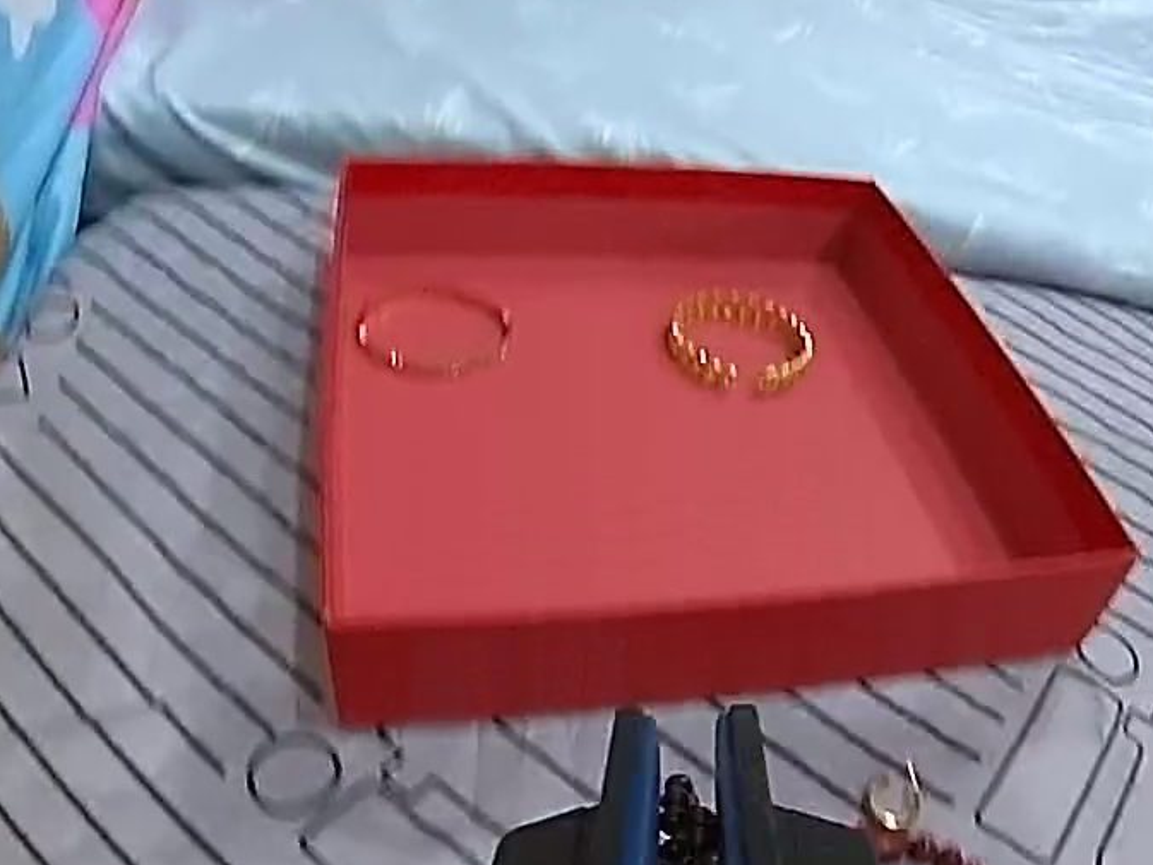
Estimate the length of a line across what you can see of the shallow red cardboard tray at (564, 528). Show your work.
Real span ≈ 25.6 cm
Edge pixels: (317, 445), (1035, 400)
Apparent span = √((1035 - 317)² + (445 - 400)²) = 719 px
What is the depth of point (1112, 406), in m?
0.457
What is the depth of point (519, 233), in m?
0.445
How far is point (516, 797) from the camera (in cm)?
26.9
